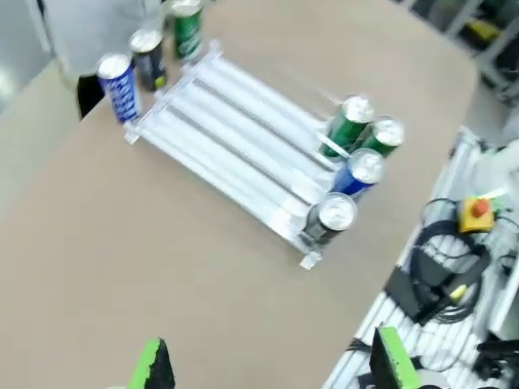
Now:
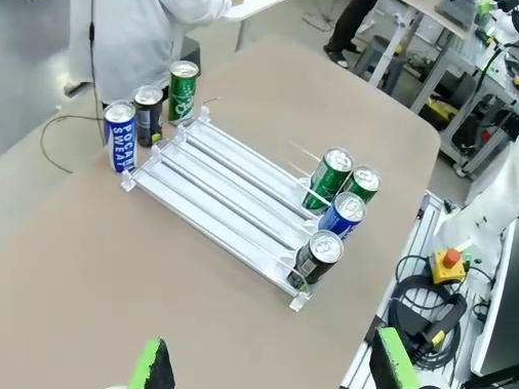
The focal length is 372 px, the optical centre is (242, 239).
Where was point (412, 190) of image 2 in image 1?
[442, 133]
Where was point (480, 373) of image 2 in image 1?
[499, 332]
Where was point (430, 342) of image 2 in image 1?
[449, 296]
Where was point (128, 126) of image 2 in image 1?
[124, 79]
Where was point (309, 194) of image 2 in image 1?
[324, 144]
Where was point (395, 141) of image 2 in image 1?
[427, 75]
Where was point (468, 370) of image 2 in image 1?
[486, 328]
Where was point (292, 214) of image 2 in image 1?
[308, 161]
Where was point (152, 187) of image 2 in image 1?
[157, 138]
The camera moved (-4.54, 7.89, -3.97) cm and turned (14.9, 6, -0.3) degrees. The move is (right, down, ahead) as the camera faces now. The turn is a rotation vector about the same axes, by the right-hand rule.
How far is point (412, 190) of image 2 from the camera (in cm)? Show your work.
Match in image 1: (442, 133)
Lens distortion: too large to triangulate
Depth by eye ≈ 78.8 cm
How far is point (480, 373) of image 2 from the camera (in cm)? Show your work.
Match in image 1: (499, 332)
Lens distortion: too large to triangulate
Depth by eye ≈ 69.3 cm
